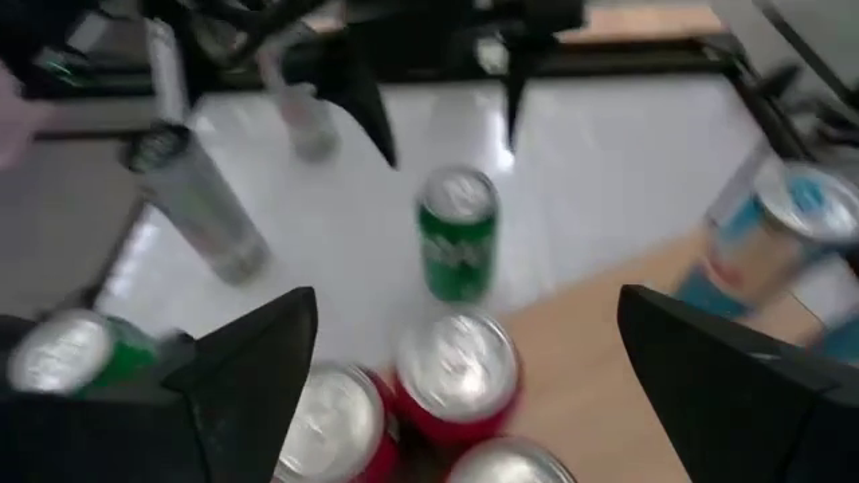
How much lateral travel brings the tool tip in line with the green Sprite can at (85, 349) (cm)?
Roughly 22.6 cm to the left for the green Sprite can at (85, 349).
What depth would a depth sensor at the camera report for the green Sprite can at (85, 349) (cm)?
The green Sprite can at (85, 349) sits about 27.0 cm away.
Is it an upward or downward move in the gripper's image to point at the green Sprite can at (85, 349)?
Go down to aim at the green Sprite can at (85, 349).
